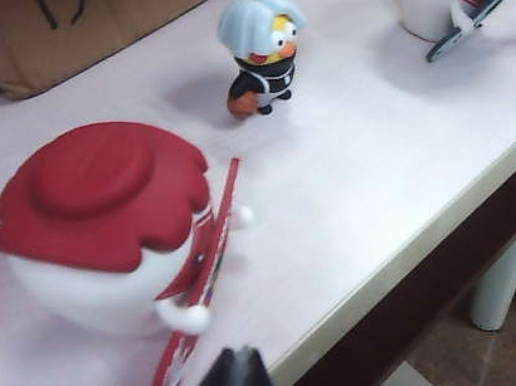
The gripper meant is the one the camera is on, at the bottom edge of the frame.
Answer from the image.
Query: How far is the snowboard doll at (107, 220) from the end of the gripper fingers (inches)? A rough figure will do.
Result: 3
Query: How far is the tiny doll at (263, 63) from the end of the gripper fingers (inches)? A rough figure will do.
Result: 7
